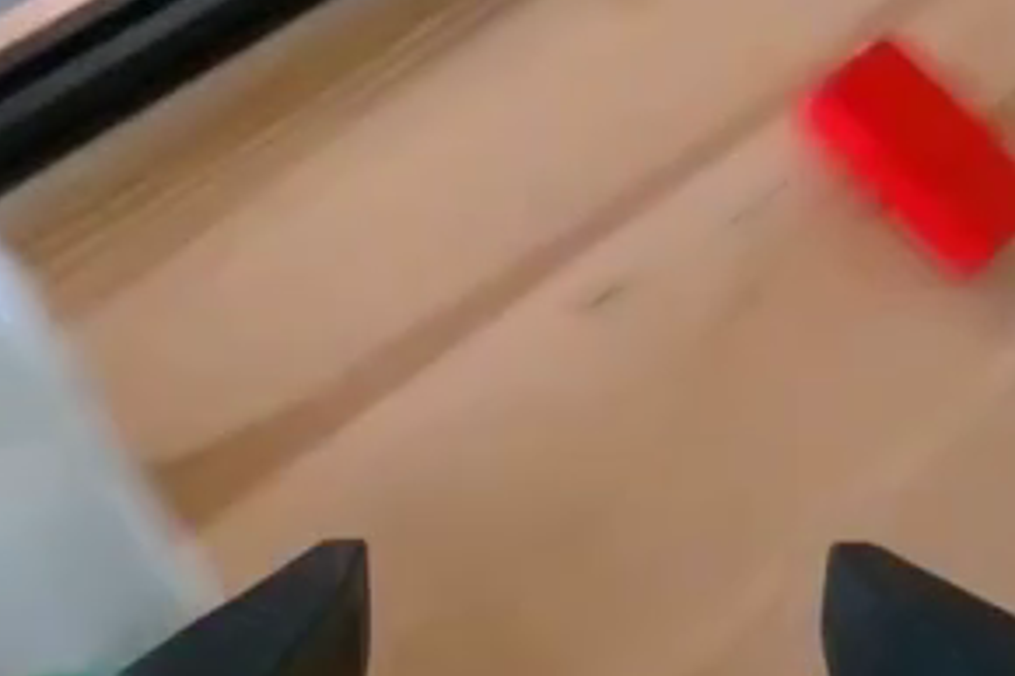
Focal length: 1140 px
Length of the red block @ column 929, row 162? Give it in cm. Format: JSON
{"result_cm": 5.8}
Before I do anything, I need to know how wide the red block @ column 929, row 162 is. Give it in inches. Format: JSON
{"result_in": 1.2}
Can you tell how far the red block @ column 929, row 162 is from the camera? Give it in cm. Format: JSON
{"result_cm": 27.3}
